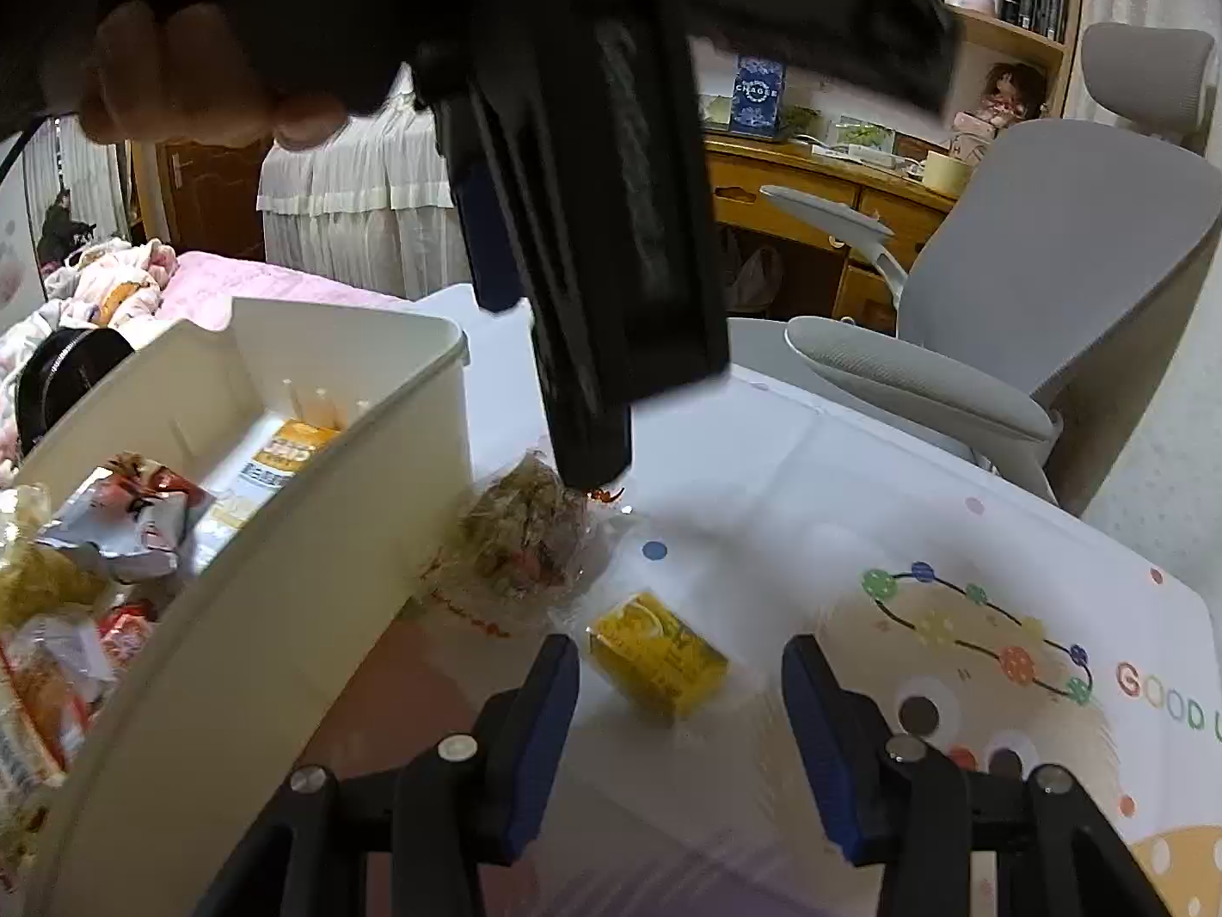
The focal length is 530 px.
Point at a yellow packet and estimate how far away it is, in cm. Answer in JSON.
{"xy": [657, 658], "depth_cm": 16.5}
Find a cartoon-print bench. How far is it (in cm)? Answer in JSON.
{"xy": [979, 519], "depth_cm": 25.4}
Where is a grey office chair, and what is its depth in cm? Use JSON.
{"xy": [1064, 244], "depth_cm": 39.8}
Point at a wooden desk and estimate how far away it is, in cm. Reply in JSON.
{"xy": [815, 175], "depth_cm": 82.0}
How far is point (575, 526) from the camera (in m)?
0.20
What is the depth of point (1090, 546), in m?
0.25
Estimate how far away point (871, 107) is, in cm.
103.0
